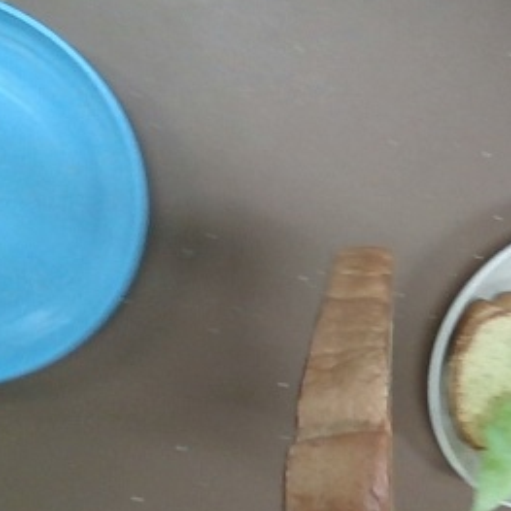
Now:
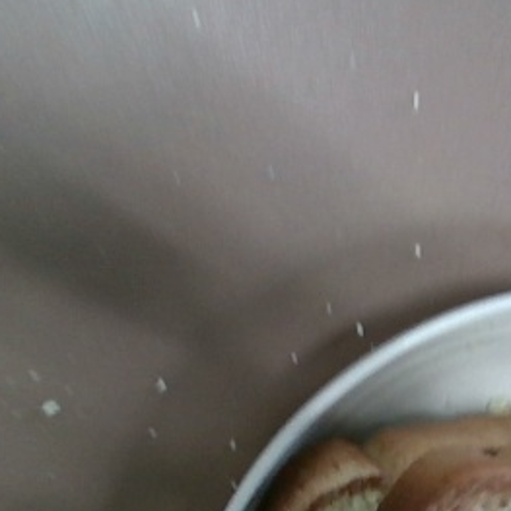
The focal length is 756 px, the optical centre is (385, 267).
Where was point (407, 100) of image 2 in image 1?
[484, 154]
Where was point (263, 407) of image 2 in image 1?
[442, 297]
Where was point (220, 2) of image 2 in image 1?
[403, 132]
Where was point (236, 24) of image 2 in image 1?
[410, 139]
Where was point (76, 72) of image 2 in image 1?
[353, 172]
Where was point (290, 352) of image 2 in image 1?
[450, 271]
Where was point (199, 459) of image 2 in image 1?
[418, 324]
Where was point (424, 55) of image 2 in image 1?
[488, 133]
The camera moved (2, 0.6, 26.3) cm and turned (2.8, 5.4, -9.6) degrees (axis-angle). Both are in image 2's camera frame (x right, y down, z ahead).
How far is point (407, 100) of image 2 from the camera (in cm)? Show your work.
Match in image 1: (484, 154)
Lens distortion: small
Without the rotation = (484, 154) rotated by (-2.8, -5.4, 9.6) degrees = (426, 204)
Shift in y = 204 - 100 = 104 px
Pixels from centre = 204 - 267 = -63 px
Depth = (focal length * move down - pixels from centre * move ahead) / shift = (756 * 0.6 - (-63) * 26.3) / 104 = (453.6 - (-1656.9)) / 104 = 2110.5 / 104 = 20.3 cm
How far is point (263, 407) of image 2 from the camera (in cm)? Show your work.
Match in image 1: (442, 297)
Lens distortion: small
Without the rotation = (442, 297) rotated by (-2.8, -5.4, 9.6) degrees = (362, 337)
Shift in x = 362 - 263 = 99 px
Pixels from centre = 362 - 385 = -23 px
Depth = (focal length * move right - pixels from centre * move ahead) / shift = (756 * 2 - (-23) * 26.3) / 99 = (1512 - (-604.9)) / 99 = 2116.9 / 99 = 21.4 cm
